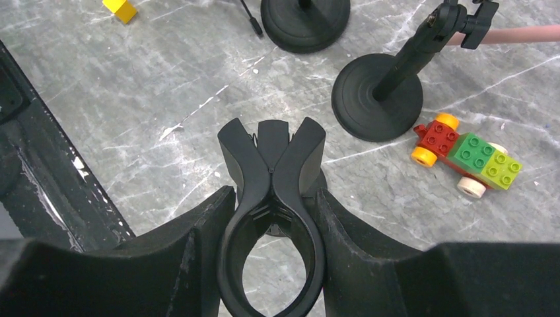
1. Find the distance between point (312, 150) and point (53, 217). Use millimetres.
Straight line: 406 millimetres.
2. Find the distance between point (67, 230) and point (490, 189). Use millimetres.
Straight line: 537 millimetres.
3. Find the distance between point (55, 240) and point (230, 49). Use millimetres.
Straight line: 340 millimetres.
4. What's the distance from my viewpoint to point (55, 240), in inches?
14.6 inches from the camera.
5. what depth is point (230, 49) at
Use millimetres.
Looks like 380 millimetres.
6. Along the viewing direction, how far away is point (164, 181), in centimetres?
About 37.2 centimetres from the camera.
